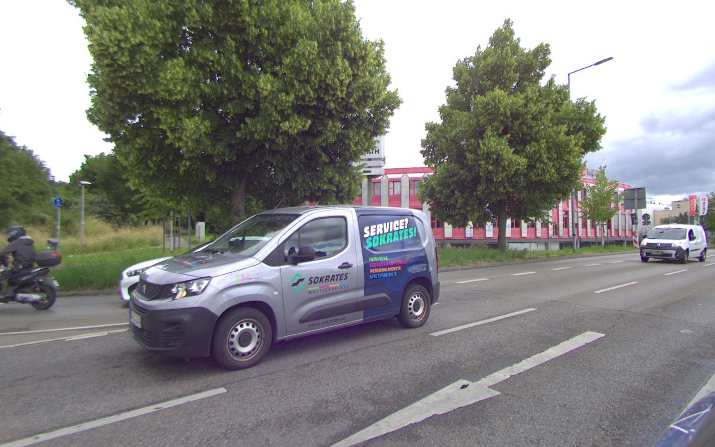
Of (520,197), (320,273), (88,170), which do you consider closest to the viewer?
(320,273)

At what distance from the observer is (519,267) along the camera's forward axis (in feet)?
50.7

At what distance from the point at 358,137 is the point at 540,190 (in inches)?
489

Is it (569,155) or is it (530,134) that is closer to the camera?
(569,155)

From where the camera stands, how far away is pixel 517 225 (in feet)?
138

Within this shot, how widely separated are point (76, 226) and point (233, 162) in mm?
19645

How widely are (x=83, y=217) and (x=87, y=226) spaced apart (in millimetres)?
2265

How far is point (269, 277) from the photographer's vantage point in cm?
453

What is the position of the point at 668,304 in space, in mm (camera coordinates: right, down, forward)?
(5972, 1496, 7833)

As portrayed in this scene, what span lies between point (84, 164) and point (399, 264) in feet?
167

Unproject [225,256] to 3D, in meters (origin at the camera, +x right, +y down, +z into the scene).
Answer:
(-1.53, 0.37, 4.68)

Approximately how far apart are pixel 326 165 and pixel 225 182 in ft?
10.6

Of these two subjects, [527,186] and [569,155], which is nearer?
[569,155]

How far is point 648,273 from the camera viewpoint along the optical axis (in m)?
13.1

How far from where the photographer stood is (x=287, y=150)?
12.7m

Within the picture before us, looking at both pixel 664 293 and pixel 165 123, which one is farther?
pixel 165 123

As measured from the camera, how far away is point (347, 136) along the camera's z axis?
1291cm

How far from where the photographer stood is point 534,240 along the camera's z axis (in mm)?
44635

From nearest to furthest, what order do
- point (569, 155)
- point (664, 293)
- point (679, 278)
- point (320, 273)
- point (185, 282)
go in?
point (185, 282)
point (320, 273)
point (664, 293)
point (679, 278)
point (569, 155)

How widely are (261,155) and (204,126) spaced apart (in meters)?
2.45

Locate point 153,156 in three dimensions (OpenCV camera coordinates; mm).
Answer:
(-6065, -1918, 12084)

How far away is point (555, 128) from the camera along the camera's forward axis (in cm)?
1879

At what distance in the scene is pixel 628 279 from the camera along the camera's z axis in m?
11.5
